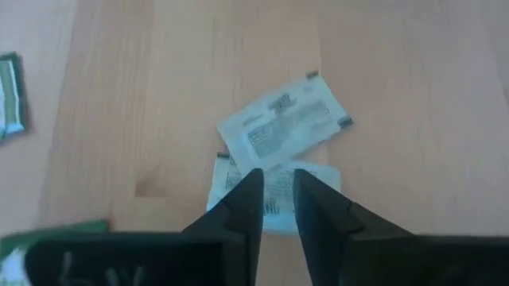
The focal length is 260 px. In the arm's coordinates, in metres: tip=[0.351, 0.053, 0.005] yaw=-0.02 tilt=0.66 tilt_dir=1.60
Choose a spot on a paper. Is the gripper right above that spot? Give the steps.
Paper: pixel (294, 118)
Going straight down, the gripper lands at: (277, 189)
Offset right in the image ≈ 0.009 m
Offset up in the image ≈ 0.035 m
Image right, in the arm's axes = (cos(yaw), sin(yaw)) = (cos(-0.02), sin(-0.02)) = (1.000, -0.020)
Image up, in the arm's axes = (-sin(yaw), cos(yaw)) = (0.020, 1.000)
Move = offset right · image right + offset up · image up = 0.009 · (1.000, -0.020) + 0.035 · (0.020, 1.000) = (0.010, 0.035) m
Goal = tip + move = (0.351, 0.053) + (0.010, 0.035) = (0.361, 0.088) m
Distance to move = √(0.010² + 0.035²) = 0.036 m
Lined up (within 0.02 m)? 0.036 ≥ 0.02, so no
